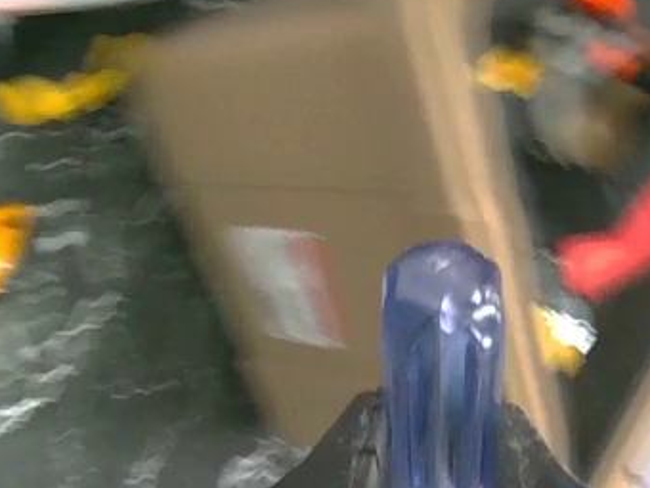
Prompt: How far off is the screwdriver seen at (438, 337) from whoever took this picture? A rough figure will do.
Response: 12cm, roughly.

Prompt: How far off is the point at (50, 62) from whoever took this picture? A rough figure will do.
Response: 33cm, roughly.

Prompt: How far off is the point at (375, 485) from whoever took this picture? A rough figure will do.
Response: 10cm, roughly.

Prompt: How far off is the point at (201, 127) from whoever took this picture? A rough figure will do.
Response: 32cm, roughly.

Prompt: How far off is the point at (576, 471) from whoever took this picture? A rough figure will do.
Response: 32cm, roughly.

Prompt: How far off is the point at (117, 441) from whoever took this picture? A rough figure will do.
Response: 36cm, roughly.

Prompt: Say the depth of the point at (639, 253). A rough figure will do.
Response: The depth is 39cm.

